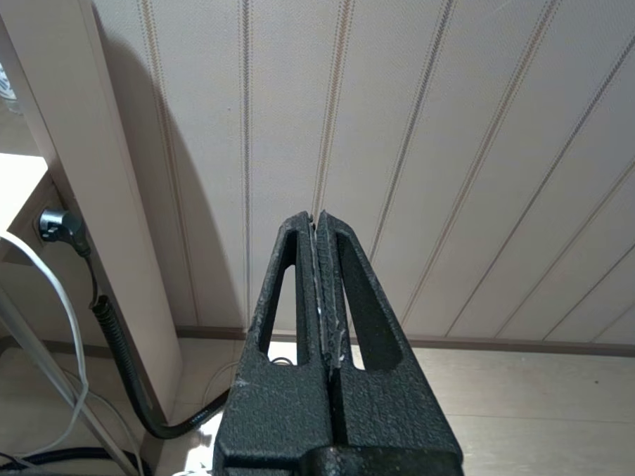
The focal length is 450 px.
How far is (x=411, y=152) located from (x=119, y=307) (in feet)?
1.55

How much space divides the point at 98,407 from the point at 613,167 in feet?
3.52

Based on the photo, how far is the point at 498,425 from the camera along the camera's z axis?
102.3cm

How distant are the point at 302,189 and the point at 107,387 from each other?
677mm

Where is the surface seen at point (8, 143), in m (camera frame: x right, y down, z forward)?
(-0.323, -0.099, 0.443)

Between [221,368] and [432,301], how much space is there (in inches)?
20.19

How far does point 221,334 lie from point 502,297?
64.3cm

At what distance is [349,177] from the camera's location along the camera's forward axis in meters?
0.73

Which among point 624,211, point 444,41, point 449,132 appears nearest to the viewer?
point 444,41

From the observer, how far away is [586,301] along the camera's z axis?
959 mm

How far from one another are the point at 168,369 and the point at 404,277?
523 millimetres

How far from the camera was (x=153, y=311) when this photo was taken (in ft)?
2.60

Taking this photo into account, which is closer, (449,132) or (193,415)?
(449,132)

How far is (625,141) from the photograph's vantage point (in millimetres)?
667

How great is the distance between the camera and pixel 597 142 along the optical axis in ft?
2.20

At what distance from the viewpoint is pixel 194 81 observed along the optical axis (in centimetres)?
60.9

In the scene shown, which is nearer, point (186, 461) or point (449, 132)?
point (449, 132)

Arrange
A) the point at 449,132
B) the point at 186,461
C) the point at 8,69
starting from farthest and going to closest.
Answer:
the point at 186,461
the point at 449,132
the point at 8,69

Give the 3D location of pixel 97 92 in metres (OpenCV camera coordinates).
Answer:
(-0.256, -0.169, 0.505)

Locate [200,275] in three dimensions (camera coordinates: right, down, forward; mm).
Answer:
(-253, 80, 949)

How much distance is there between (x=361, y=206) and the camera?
77.8cm

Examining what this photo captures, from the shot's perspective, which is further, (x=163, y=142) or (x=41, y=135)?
(x=163, y=142)

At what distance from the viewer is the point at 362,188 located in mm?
747
